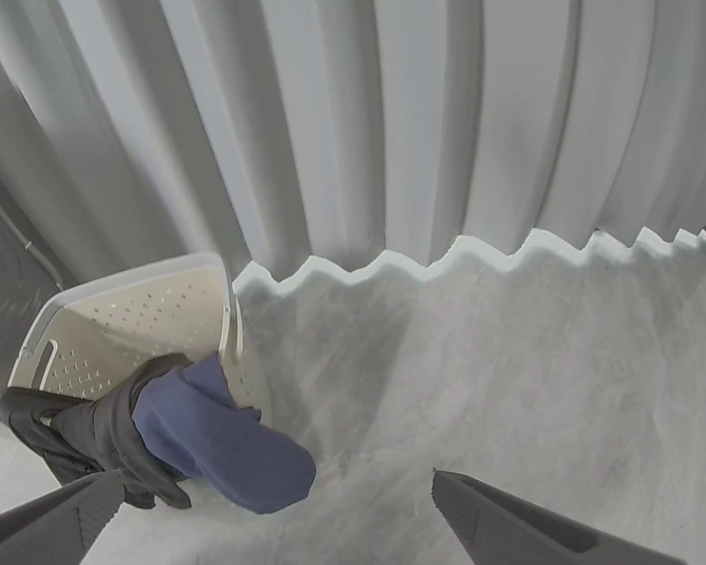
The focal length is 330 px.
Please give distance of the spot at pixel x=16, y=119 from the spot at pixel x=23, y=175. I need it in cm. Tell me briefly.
About 14.7 cm, straight-line.
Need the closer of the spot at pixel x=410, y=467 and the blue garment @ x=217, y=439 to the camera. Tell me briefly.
The blue garment @ x=217, y=439 is the nearer one.
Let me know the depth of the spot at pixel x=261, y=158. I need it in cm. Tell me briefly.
I'd estimate 65.9 cm.
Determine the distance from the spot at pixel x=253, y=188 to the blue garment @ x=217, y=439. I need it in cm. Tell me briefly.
Roughly 53.7 cm.
